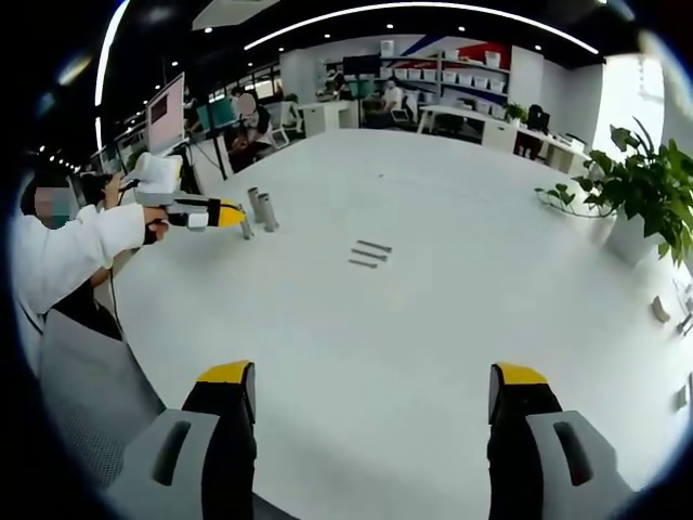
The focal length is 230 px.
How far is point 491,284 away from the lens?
0.872 ft

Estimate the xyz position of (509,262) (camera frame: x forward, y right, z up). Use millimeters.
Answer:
(292, 223, 3)

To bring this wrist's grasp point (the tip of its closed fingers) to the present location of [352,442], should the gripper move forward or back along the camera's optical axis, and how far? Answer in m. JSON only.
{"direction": "forward", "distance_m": 0.024}

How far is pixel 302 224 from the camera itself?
380 millimetres

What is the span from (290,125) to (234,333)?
11.266ft

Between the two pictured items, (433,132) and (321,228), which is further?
(433,132)

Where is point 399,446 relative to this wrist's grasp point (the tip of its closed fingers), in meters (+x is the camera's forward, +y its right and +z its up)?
(0.018, 0.028, -0.089)

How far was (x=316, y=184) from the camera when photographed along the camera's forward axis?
50.0 cm

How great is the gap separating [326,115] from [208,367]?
3460 mm

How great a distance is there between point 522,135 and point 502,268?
12.010ft

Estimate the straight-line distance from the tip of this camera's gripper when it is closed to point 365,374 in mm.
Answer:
82

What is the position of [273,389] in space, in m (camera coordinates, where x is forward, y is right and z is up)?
(0.184, -0.083, -0.119)

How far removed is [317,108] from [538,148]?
3.49 metres

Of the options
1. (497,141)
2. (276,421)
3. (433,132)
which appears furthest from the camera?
(433,132)

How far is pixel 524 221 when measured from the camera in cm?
37.4

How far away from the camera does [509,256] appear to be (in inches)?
11.91

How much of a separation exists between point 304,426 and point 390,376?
0.09m

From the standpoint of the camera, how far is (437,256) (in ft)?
1.01

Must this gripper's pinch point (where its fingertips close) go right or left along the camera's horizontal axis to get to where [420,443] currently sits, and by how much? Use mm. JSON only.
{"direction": "right", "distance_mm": 46}

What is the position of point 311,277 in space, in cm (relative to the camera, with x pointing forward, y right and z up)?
(28.9, -6.3, -1.7)

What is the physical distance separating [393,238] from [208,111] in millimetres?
1857

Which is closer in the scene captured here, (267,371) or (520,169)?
(267,371)

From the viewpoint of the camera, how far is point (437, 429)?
0.497 ft

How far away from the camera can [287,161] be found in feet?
2.16

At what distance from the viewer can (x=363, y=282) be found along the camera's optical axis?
28.1 centimetres

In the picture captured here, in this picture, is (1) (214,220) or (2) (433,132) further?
(2) (433,132)

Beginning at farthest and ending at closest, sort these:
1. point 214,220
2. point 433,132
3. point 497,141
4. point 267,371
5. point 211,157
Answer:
1. point 433,132
2. point 497,141
3. point 211,157
4. point 214,220
5. point 267,371
